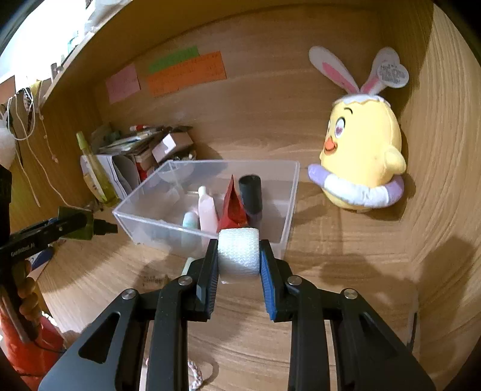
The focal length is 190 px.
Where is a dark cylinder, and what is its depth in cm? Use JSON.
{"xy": [251, 192], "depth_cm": 21.1}
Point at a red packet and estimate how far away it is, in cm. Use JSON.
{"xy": [233, 204], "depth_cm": 24.3}
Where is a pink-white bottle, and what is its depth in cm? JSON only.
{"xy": [207, 210], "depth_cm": 30.7}
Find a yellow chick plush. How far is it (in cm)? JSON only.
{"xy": [360, 156], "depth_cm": 18.9}
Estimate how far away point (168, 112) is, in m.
0.40
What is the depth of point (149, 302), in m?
0.07
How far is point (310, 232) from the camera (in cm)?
25.1
